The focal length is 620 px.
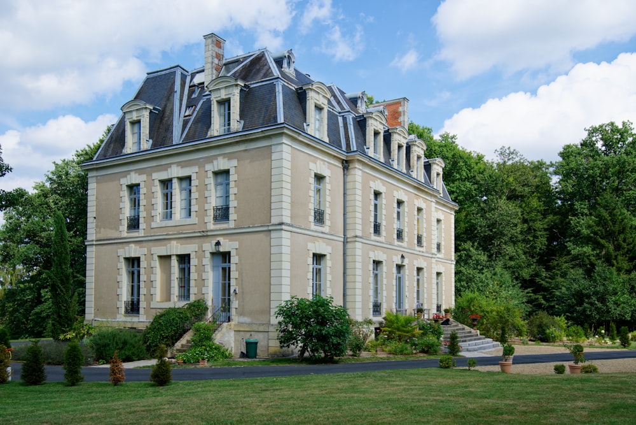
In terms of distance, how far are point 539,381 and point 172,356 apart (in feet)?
36.8

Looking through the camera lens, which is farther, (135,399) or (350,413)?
(135,399)

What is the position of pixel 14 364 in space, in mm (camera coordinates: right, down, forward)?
(-9021, 4515, 18328)

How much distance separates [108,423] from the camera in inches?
338

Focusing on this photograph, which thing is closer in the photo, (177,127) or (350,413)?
(350,413)

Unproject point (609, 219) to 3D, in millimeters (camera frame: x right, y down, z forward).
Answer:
(17250, 414, 36500)

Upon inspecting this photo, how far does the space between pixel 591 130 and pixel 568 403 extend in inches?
1479

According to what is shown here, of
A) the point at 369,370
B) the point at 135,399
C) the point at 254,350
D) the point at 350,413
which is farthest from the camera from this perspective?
the point at 254,350

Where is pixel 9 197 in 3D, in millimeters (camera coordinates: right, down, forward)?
(-9777, -464, 19578)

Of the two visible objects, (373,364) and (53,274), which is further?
(53,274)

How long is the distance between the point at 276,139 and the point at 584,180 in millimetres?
29026

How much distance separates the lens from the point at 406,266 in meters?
27.7

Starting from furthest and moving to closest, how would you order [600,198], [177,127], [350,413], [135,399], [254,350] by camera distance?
[600,198]
[177,127]
[254,350]
[135,399]
[350,413]

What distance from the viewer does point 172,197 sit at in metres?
22.8

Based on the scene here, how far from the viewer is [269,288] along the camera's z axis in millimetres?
19875

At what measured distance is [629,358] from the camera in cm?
2014

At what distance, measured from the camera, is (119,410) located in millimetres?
9664

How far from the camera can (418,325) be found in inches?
955

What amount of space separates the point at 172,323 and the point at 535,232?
28.5 meters

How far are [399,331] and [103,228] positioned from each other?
1230 centimetres

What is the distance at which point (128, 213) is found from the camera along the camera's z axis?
24125 millimetres

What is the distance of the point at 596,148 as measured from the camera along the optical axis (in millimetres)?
42906

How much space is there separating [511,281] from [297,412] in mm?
30383
